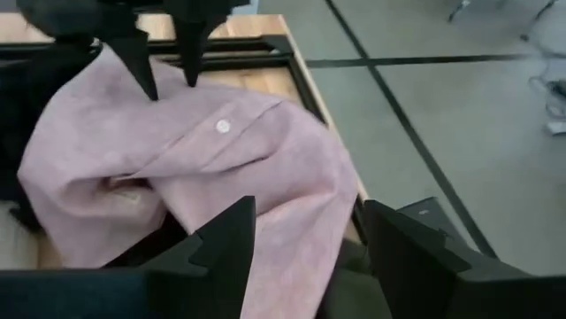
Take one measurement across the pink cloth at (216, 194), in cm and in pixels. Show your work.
Real span ≈ 29.6 cm
Endpoints: (30, 140), (343, 231)
Apparent span = sqrt((343 - 30)^2 + (231 - 140)^2) = 326 px
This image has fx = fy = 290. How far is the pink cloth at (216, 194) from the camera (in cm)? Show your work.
Distance = focal length * real span / apparent span = 290 * 29.6 / 326 = 26.3 cm
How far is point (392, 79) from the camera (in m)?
1.849
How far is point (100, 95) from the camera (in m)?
0.285
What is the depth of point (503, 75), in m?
2.120
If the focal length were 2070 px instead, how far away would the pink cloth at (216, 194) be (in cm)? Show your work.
Distance = focal length * real span / apparent span = 2070 * 29.6 / 326 = 188.0 cm
